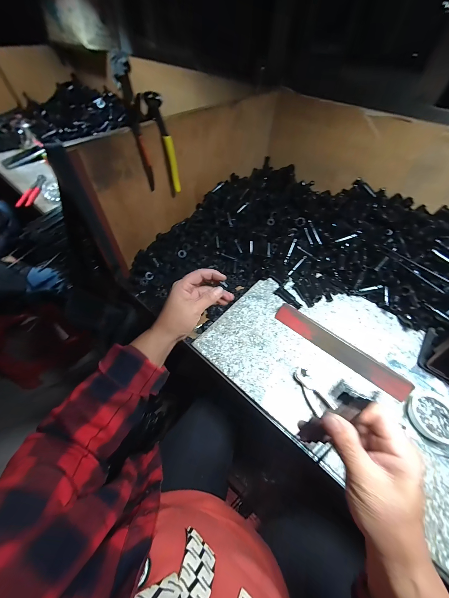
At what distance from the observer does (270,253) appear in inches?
22.23

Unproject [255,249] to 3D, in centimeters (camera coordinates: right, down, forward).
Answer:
(8.0, -12.7, 57.1)

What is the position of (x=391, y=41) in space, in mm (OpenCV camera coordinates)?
(433, -668, 581)

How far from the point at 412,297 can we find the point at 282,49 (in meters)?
0.759

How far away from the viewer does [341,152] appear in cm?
60.3

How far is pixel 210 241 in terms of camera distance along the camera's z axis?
566 millimetres

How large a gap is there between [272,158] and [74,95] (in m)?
1.237

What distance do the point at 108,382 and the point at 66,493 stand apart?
11.3cm

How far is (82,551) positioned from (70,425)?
0.134m

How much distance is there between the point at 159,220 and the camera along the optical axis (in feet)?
1.759

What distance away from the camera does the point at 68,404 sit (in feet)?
0.955

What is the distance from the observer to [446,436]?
346mm

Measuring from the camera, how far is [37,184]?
0.793 m

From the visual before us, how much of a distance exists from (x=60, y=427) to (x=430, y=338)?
0.656 metres

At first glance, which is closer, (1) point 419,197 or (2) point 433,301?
(2) point 433,301

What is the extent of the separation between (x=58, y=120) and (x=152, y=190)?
3.862 feet

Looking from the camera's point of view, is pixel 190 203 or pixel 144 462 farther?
pixel 190 203

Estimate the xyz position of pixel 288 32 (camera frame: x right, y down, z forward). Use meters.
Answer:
(0.174, -0.727, 0.611)

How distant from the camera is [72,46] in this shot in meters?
1.037

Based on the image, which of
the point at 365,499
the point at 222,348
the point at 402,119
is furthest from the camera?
the point at 402,119

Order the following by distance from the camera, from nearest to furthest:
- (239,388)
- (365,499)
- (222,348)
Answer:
(365,499) < (239,388) < (222,348)

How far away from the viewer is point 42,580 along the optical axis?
0.154 meters
